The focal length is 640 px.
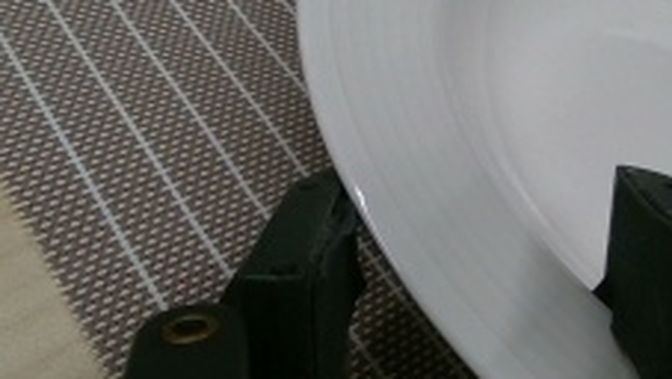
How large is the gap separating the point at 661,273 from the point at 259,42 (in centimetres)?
11.8

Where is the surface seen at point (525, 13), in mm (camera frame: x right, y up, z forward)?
(49, 45, 160)

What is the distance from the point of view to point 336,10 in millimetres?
104

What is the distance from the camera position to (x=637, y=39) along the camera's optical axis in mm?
168

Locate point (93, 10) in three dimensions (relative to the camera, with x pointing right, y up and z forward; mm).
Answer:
(-57, 43, 163)

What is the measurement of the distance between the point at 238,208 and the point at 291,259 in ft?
0.201

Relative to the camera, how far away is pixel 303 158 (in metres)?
0.145

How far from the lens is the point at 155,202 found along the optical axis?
13.3cm

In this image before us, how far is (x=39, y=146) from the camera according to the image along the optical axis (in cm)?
13.7

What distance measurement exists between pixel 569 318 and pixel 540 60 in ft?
0.294

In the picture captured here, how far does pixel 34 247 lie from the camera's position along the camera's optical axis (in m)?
0.125

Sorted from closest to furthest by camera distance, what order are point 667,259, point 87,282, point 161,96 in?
point 667,259 → point 87,282 → point 161,96

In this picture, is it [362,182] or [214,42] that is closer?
[362,182]

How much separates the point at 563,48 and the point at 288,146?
0.076 metres

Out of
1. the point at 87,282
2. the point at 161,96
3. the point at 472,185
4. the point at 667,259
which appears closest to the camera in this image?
the point at 667,259

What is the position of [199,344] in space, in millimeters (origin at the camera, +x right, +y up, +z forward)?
(-13, -16, 68)

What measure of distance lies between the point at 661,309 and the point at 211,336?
5.2cm

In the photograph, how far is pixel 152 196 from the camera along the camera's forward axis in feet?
0.440

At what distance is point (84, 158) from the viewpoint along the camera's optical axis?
137 mm

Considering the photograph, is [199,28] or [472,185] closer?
[472,185]

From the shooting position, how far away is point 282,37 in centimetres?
16.7

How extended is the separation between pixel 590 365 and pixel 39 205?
0.103 meters

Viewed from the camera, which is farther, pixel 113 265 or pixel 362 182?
pixel 113 265
